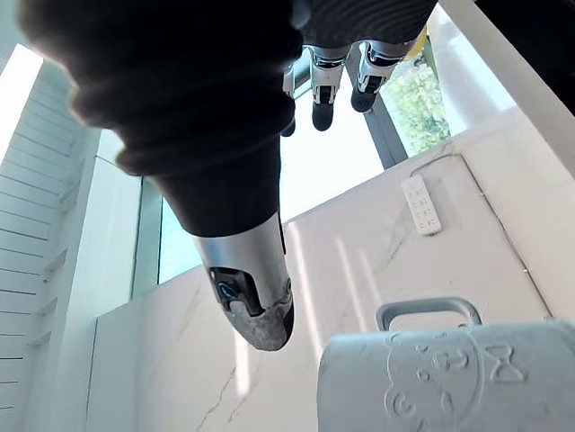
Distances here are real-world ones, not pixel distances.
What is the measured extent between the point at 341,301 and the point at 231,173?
69.7 centimetres

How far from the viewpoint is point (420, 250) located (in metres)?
0.64

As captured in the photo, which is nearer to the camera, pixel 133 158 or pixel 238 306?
pixel 133 158

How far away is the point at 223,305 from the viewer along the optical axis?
90 millimetres

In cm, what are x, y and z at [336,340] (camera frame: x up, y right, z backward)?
(-2.9, 1.4, -7.0)

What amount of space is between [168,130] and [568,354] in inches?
4.29

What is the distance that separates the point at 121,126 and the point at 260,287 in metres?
0.06

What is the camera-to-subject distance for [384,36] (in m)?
0.11

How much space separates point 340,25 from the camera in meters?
0.10

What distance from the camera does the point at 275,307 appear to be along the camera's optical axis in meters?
0.09

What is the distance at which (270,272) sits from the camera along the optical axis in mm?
85

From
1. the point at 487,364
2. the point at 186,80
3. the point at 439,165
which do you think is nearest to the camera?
the point at 186,80

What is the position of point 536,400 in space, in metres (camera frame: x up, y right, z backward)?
(-0.044, 0.066, -0.067)

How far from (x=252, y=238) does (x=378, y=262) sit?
0.67 metres

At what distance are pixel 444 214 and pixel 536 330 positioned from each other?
2.151ft

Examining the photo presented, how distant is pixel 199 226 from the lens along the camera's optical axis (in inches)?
3.02

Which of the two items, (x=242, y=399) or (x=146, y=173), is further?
(x=242, y=399)

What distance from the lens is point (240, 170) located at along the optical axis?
70 mm

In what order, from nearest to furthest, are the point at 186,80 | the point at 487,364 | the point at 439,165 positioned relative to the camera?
1. the point at 186,80
2. the point at 487,364
3. the point at 439,165

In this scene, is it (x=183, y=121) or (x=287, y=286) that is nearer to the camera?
(x=183, y=121)

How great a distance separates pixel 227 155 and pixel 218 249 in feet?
0.09

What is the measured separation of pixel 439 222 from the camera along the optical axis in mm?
636

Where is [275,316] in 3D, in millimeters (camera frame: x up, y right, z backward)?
(-30, -2, -91)
